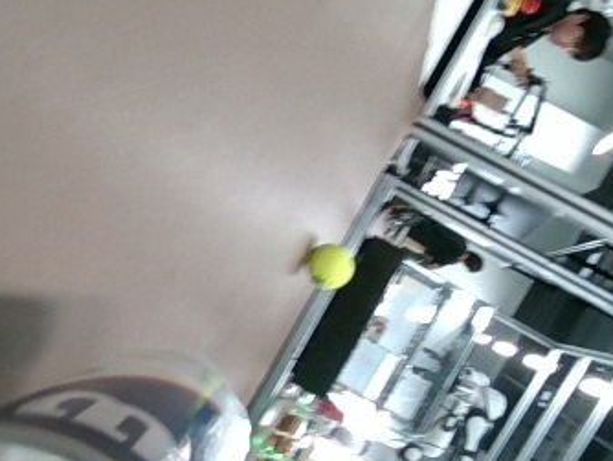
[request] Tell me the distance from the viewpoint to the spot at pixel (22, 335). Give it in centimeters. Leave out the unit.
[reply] 28
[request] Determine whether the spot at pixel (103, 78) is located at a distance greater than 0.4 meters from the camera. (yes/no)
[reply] No
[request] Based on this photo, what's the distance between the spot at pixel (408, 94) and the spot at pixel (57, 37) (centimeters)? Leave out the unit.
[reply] 109
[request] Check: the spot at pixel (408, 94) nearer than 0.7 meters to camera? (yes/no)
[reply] No
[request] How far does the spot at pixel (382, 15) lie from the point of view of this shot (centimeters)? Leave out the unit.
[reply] 66
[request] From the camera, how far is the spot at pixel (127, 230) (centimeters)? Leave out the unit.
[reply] 34
